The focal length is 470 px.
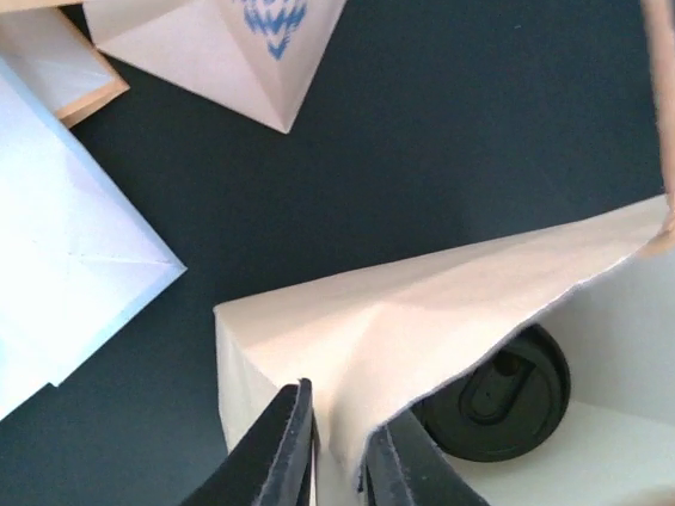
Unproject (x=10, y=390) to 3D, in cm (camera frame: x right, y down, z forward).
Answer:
(-20.1, 8.5, 28.6)

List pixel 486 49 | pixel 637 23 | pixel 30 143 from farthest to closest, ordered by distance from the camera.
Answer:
pixel 637 23, pixel 486 49, pixel 30 143

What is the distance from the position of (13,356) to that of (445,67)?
1.243 ft

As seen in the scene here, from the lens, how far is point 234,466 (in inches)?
2.42

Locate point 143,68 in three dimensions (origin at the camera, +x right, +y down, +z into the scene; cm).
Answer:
(-14.1, -13.5, 33.7)

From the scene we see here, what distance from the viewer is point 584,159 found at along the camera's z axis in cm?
41.0

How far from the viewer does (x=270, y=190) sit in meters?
0.35

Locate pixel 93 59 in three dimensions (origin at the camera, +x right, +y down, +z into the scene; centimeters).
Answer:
(-17.2, -13.7, 32.6)

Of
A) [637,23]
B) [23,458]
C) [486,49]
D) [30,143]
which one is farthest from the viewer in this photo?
[637,23]

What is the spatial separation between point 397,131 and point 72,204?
0.24 m

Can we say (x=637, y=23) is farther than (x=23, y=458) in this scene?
Yes

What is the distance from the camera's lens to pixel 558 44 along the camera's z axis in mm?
417

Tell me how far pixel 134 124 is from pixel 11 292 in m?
0.14

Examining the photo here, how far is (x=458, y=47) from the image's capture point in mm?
396

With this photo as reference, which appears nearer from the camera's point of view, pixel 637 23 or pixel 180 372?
pixel 180 372

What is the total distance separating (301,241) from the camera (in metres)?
0.35

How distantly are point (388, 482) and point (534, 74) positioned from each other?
1.403 feet

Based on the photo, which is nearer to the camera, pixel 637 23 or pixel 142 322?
pixel 142 322

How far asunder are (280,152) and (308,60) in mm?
70

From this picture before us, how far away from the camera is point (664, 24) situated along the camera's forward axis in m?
0.44

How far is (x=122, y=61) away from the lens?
0.34m

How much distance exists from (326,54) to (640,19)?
31.2 centimetres

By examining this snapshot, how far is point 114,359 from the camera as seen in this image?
31.8cm
